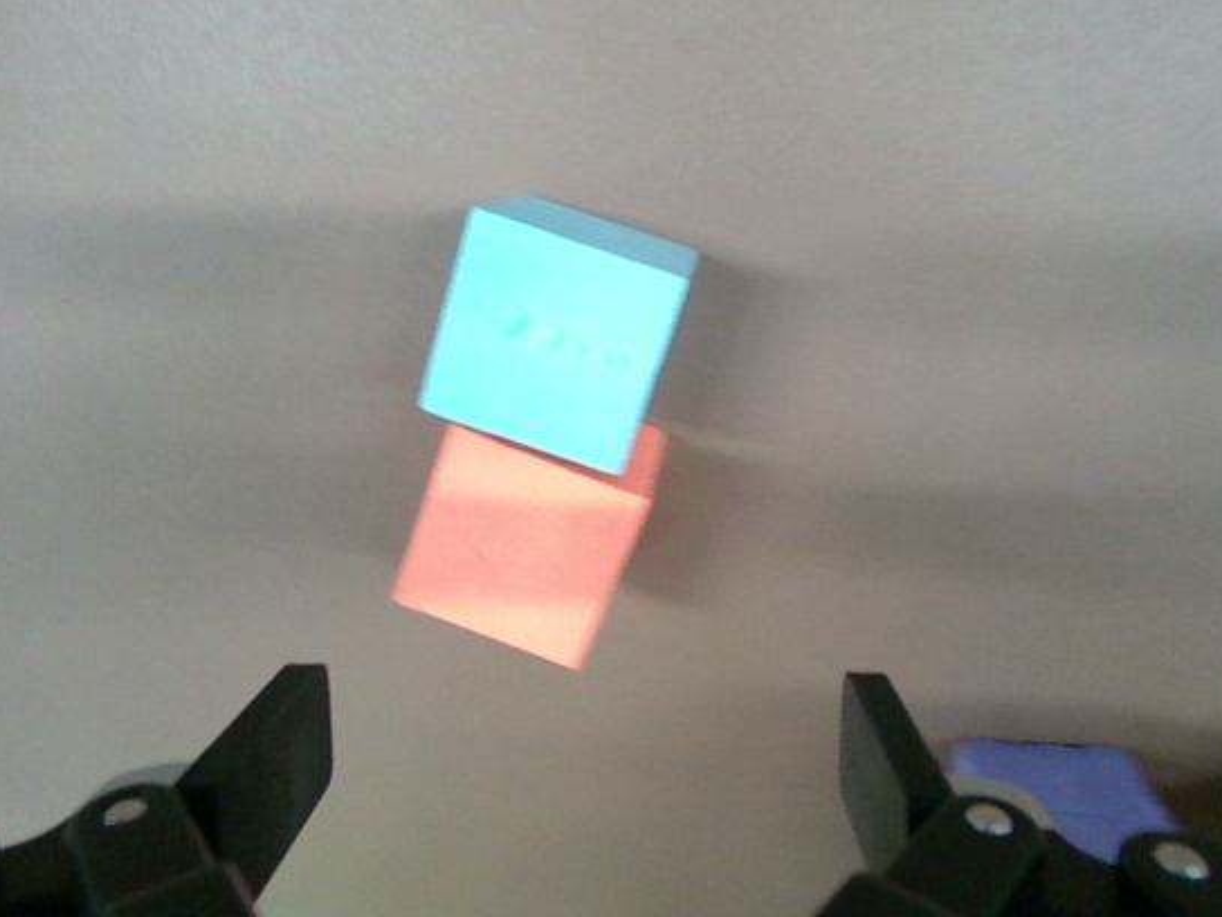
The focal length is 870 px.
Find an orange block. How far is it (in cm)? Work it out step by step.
Location: (522, 554)
Edge pixels: (429, 479), (631, 555)
Apparent span = √((631 - 429)² + (555 - 479)²) = 216 px
Actual span ≈ 6.3 cm
Distance from the camera = focal length × actual span / apparent span = 870 × 6.3 / 216 = 25.4 cm
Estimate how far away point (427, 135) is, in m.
0.283
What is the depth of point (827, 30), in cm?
26.2
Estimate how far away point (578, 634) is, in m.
0.262
